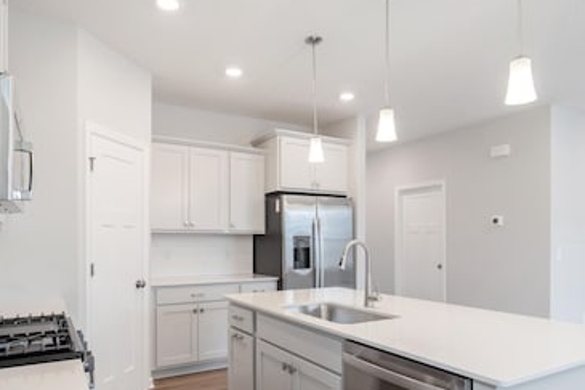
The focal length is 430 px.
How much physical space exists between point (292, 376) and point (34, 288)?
5.88 ft

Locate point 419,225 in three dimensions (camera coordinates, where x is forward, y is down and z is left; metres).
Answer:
(6.13, 0.46, -1.80)

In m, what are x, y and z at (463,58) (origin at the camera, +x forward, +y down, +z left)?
(3.58, -1.06, -1.36)

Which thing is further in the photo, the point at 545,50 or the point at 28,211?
the point at 545,50

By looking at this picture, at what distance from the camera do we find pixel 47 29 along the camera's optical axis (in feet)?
9.65

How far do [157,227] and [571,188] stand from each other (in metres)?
4.41

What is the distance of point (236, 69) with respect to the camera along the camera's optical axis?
12.4 ft

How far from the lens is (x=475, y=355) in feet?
4.63

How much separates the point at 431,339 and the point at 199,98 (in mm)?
3587

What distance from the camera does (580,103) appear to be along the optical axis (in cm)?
467

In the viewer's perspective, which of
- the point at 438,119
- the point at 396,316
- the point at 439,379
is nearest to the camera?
the point at 439,379

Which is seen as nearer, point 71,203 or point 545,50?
point 71,203

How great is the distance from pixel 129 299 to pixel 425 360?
2626 mm

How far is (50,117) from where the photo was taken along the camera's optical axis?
2903 millimetres

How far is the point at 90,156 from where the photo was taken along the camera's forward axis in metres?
3.07

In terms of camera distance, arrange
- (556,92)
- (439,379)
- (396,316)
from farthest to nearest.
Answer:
(556,92), (396,316), (439,379)

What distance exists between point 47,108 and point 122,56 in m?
0.82

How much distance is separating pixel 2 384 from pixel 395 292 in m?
5.76

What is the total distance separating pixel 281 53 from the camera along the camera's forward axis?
11.5ft

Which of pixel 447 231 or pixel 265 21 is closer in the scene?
pixel 265 21

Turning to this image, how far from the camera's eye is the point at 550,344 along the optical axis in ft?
5.11

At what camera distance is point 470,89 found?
13.9 feet

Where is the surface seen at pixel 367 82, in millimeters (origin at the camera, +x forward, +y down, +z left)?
(4095, -1002, -689)
